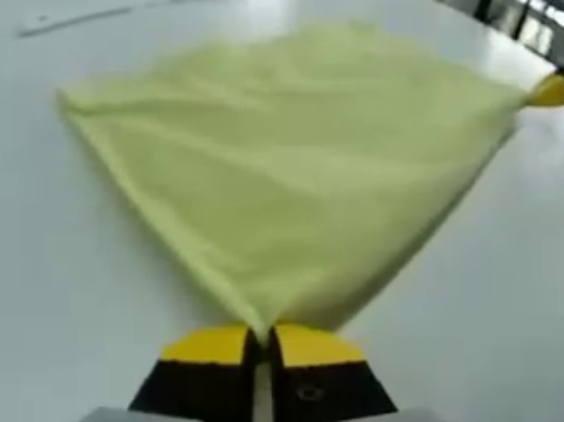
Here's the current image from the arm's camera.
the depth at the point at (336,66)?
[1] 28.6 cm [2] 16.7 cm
[1] 28.6 cm
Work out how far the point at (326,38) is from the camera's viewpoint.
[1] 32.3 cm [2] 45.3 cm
[1] 32.3 cm
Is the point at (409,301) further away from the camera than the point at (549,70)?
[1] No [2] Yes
[1] No
